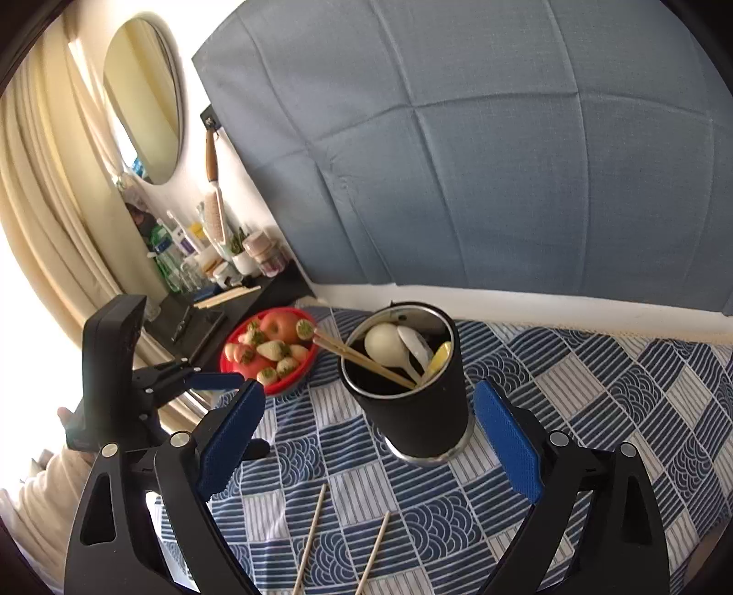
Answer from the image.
foreground pick, point (169, 405) vs point (421, 285) - point (421, 285)
point (270, 342) ↔ point (169, 405) distance - 882 mm
point (166, 352) distance to camera - 597 mm
point (526, 379)/point (555, 317) farther from lens - point (555, 317)
sensor-to-point (484, 79) distance - 218 mm
viewer distance to point (270, 342) - 403 mm
